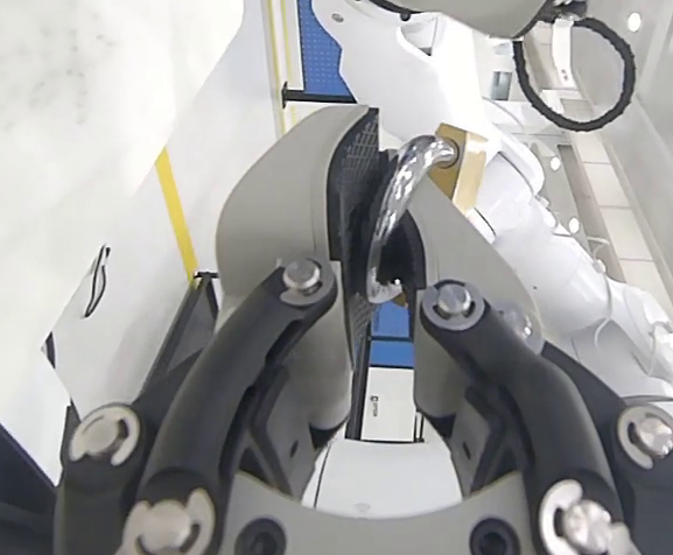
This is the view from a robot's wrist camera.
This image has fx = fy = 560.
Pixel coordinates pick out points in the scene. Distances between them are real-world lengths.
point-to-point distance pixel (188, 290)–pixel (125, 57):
90.9 in.
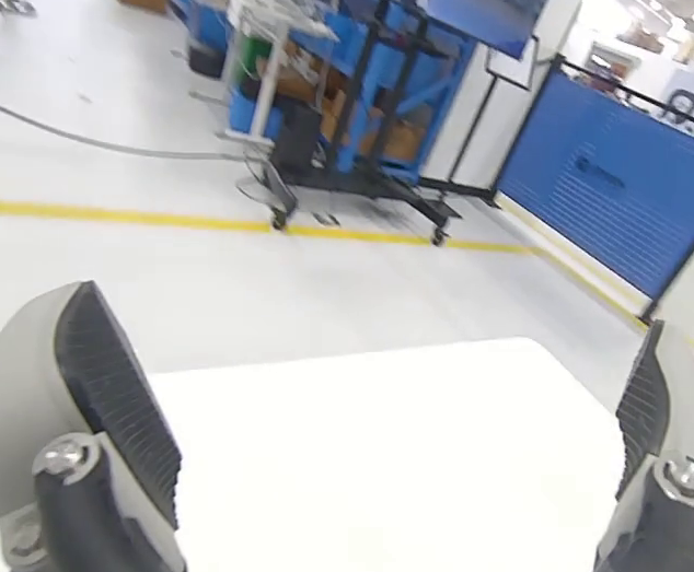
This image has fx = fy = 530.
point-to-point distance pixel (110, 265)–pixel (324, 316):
29.3 in.
